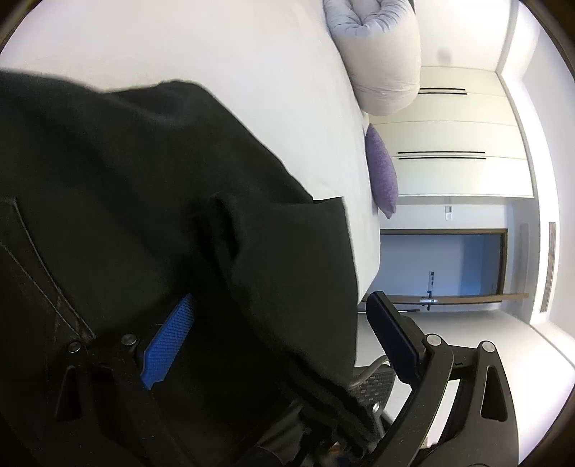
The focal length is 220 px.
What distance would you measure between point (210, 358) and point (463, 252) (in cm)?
283.6

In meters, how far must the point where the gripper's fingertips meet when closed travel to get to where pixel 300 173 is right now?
0.190

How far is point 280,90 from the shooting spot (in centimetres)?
24.1

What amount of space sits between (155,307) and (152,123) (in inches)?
3.79

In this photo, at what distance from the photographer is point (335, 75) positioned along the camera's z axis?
0.531m

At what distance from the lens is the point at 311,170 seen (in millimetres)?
316

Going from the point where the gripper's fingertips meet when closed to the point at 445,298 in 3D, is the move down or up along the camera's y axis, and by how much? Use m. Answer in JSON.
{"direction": "down", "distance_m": 0.728}

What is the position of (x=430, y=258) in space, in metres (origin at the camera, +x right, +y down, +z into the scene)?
(1.736, 0.304, 2.170)

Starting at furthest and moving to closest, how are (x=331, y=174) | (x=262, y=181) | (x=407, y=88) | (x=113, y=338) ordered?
(x=407, y=88)
(x=331, y=174)
(x=262, y=181)
(x=113, y=338)

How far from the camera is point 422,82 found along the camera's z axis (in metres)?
1.570

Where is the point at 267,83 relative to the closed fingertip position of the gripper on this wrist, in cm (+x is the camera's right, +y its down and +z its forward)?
(-1.6, -20.5, 8.3)

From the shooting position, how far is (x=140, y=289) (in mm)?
96

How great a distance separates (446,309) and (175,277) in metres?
2.869

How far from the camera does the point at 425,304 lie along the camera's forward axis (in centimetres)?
206.5

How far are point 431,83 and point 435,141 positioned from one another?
2.222ft

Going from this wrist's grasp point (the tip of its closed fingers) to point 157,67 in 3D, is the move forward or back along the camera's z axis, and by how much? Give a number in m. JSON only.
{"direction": "back", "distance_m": 0.032}

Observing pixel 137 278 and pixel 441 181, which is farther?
pixel 441 181

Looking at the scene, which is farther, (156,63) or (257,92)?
(257,92)

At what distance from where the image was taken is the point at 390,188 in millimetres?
852

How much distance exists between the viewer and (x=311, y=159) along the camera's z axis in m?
0.317

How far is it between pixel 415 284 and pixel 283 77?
269.8cm

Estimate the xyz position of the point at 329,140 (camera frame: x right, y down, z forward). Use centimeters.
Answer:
(9.2, -18.0, 40.4)

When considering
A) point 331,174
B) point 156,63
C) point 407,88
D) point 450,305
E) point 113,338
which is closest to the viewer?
point 113,338

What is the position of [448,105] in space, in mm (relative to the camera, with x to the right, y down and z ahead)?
(1684, -1283, 1498)

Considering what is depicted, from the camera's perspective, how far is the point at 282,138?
24.1 cm

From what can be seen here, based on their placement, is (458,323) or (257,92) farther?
(458,323)

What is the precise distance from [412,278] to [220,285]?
8.947 ft
